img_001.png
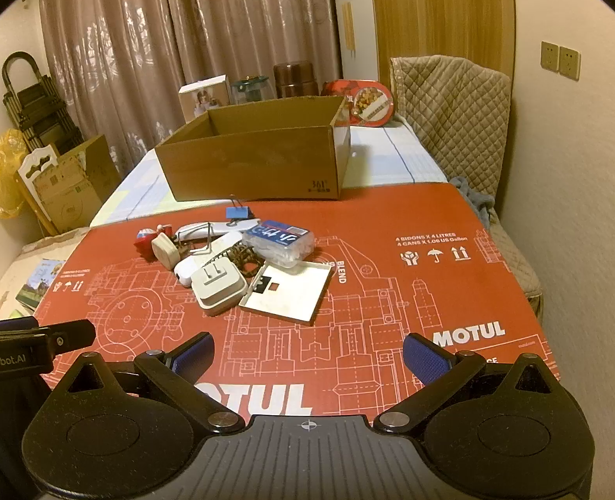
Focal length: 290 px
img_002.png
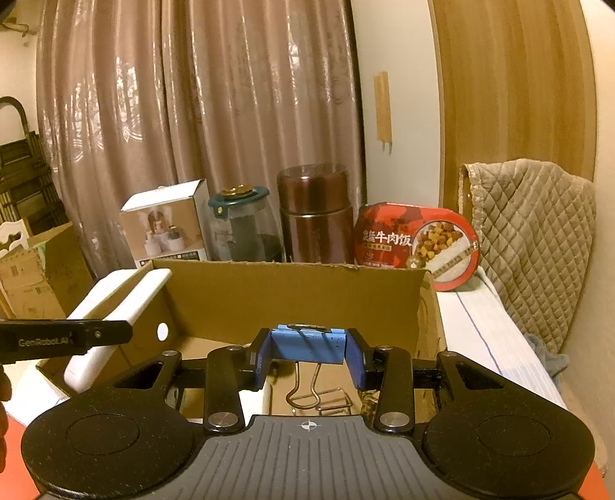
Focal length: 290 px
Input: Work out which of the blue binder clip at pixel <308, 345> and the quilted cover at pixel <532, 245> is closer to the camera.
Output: The blue binder clip is nearer the lens.
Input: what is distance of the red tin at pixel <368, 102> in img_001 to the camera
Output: The depth is 0.699m.
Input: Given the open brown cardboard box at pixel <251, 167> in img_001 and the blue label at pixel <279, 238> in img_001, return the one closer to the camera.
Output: Pretty sure it's the blue label.
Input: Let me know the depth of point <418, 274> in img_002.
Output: The camera is 0.264m from point <418, 274> in img_002.
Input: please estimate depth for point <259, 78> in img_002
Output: About 1.140m.
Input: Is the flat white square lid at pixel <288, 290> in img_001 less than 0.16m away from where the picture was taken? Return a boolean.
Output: false
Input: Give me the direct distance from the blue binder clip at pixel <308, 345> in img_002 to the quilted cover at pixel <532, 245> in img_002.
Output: That's roughly 0.600m.
